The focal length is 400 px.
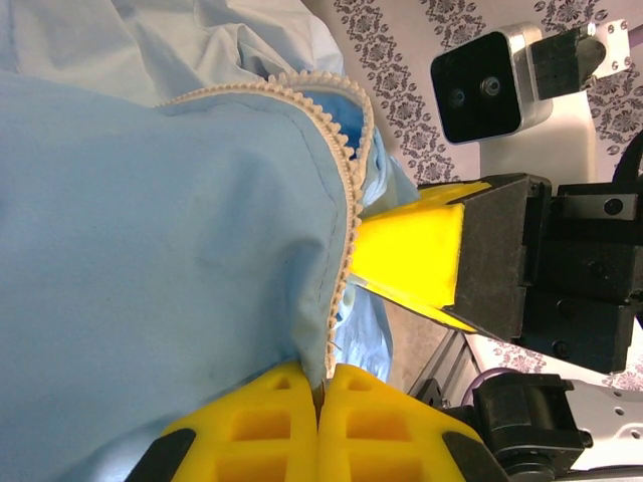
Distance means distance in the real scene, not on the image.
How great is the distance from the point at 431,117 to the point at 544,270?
57.8cm

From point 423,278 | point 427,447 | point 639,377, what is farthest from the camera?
point 639,377

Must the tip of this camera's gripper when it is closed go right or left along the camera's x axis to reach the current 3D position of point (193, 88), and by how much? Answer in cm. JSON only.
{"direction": "left", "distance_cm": 9.1}

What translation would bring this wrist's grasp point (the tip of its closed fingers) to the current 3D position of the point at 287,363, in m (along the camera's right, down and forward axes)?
(-0.007, -0.007, -0.002)

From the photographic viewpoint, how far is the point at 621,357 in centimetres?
13.3

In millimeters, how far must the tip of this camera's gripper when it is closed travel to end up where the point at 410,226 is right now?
59

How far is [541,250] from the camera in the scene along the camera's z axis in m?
0.153

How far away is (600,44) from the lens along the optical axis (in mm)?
153

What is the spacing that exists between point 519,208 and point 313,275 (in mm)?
91

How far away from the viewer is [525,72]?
0.499ft

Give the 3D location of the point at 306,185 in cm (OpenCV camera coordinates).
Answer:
(-0.2, -1.3, 8.9)

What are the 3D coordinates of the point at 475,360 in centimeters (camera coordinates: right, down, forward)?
(28.1, 20.4, 68.7)

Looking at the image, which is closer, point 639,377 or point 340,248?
point 340,248

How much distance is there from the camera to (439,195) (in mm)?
145

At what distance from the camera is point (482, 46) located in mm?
158

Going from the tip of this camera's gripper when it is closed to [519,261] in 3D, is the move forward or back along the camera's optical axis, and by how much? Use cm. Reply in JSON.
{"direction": "forward", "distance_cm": 4.9}

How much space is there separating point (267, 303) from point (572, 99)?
5.97 inches

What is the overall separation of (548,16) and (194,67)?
0.548m

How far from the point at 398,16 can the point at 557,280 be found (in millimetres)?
670

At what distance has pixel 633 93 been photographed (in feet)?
1.750

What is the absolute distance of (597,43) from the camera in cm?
15.3

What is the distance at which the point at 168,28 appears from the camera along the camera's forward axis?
314 mm

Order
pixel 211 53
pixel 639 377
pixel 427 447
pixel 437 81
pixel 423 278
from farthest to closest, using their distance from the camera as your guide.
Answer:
pixel 639 377 > pixel 211 53 > pixel 437 81 > pixel 423 278 > pixel 427 447

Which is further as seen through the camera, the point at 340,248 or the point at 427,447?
the point at 340,248

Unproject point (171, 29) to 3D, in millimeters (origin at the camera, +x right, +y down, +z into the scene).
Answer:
(-116, -174, 318)

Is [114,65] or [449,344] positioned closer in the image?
[114,65]

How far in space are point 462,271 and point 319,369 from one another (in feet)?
0.215
